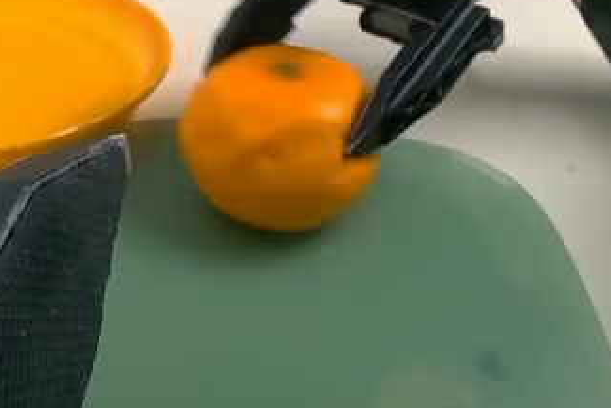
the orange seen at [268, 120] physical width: 59 mm
